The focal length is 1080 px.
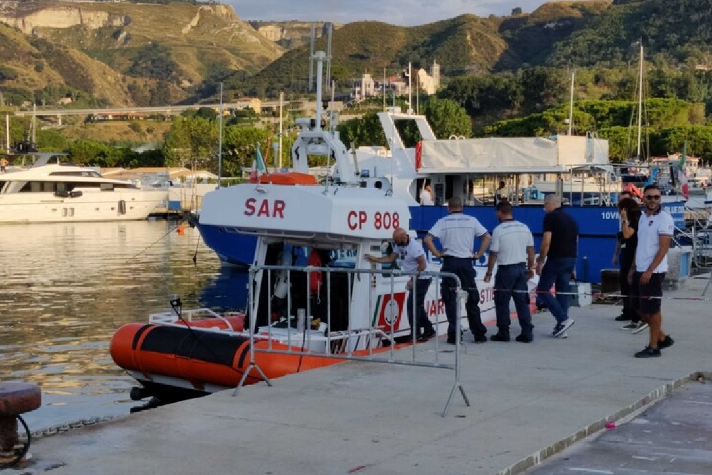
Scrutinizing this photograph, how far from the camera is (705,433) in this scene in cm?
858

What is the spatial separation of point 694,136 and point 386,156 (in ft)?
174

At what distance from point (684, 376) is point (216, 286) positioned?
66.6ft

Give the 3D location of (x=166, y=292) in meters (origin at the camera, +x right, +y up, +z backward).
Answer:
(-4.80, -1.40, -27.37)

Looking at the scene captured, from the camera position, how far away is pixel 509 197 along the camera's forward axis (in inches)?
1219

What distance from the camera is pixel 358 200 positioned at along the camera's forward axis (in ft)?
40.3

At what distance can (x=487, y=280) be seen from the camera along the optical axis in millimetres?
12750

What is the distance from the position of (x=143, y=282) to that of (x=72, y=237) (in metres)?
23.6

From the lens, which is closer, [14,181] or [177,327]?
[177,327]

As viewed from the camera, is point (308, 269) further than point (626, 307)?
No

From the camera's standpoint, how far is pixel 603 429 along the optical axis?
28.4 feet

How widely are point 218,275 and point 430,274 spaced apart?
77.6ft

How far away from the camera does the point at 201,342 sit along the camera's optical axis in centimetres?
1176

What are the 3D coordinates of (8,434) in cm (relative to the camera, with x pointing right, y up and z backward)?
(-236, -133, -730)

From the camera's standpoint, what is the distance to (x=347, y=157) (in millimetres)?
15578

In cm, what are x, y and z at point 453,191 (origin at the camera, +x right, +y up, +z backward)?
(278, 131, -3070)

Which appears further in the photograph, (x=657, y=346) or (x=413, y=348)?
(x=657, y=346)

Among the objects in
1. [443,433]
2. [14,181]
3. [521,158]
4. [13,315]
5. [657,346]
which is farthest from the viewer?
[14,181]

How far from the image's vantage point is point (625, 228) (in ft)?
46.3

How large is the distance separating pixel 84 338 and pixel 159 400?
6466mm

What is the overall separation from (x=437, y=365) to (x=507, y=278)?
3.65 metres

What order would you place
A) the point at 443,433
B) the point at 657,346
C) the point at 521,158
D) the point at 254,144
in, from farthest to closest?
the point at 254,144, the point at 521,158, the point at 657,346, the point at 443,433

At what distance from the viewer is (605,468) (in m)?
7.53
